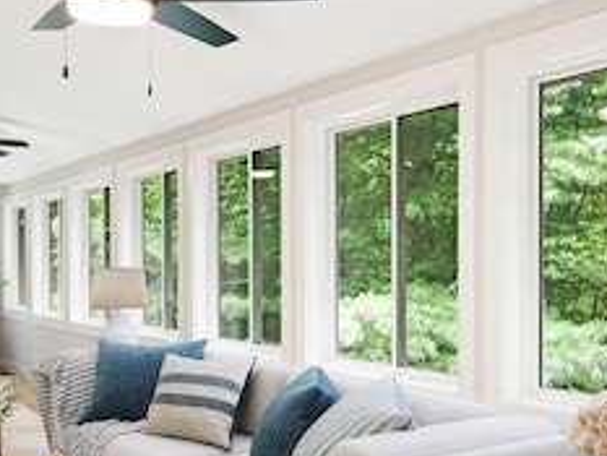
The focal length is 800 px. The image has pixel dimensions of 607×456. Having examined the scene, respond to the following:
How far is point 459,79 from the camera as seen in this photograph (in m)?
3.61

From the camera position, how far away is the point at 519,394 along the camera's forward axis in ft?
10.7

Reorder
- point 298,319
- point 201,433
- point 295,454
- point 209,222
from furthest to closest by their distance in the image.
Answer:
point 209,222 > point 298,319 > point 201,433 > point 295,454

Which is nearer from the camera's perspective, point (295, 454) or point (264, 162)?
point (295, 454)

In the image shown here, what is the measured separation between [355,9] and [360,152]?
1.16m

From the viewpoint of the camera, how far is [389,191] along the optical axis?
443 cm

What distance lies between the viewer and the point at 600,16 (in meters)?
2.86

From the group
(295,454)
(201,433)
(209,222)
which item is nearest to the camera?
(295,454)

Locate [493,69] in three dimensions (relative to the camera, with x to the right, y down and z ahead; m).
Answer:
(0.82, -0.68, 3.40)

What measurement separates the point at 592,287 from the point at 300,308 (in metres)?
2.15

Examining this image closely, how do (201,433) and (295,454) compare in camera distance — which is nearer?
(295,454)

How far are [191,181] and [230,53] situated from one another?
1761 millimetres

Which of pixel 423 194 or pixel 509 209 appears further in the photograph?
pixel 423 194

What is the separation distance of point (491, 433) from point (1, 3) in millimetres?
3557

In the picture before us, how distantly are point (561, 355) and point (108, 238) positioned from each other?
5.56 m

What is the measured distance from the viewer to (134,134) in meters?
7.01

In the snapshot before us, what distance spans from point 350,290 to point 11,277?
7.30 metres

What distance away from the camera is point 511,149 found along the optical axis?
3.38 meters

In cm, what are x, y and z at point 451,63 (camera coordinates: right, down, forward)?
(68, -74, 365)

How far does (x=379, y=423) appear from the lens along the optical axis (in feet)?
8.93

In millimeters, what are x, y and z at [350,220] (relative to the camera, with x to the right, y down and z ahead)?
(295, -40, 4772)

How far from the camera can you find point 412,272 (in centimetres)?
424

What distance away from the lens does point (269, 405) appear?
12.3 feet
